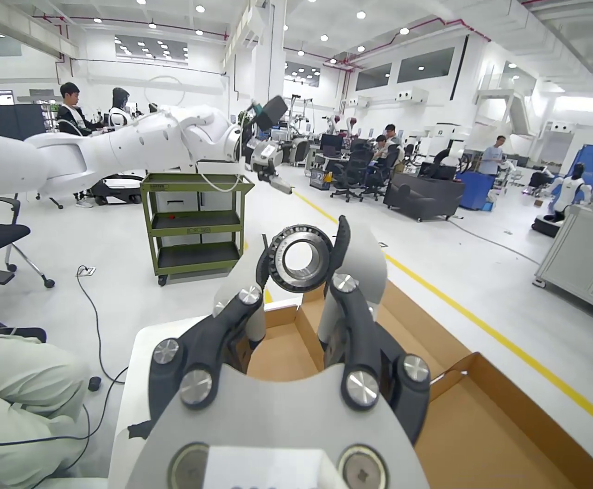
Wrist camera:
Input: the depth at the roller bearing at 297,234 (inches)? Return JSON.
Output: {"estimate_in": 4.6}
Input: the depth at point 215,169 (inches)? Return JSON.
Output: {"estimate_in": 65.8}
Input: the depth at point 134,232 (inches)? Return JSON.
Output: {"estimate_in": 89.0}
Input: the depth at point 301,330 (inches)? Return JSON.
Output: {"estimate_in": 24.5}
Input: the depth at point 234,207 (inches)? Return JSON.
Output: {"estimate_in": 72.4}
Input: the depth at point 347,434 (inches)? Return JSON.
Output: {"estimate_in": 1.9}
